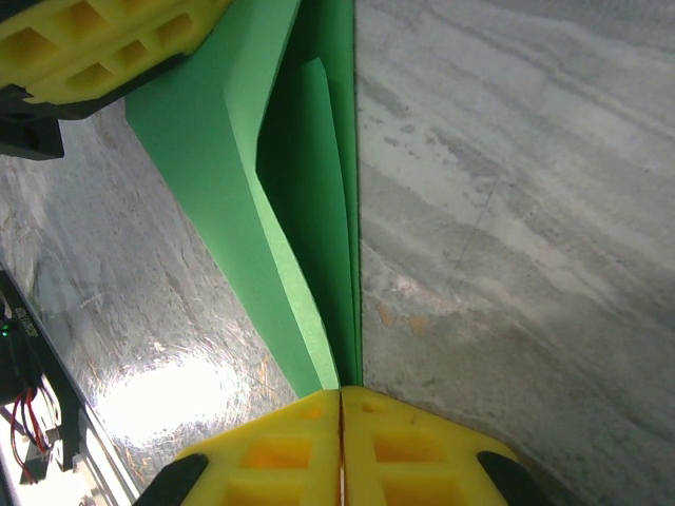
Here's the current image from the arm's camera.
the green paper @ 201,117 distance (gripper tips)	3.4 inches
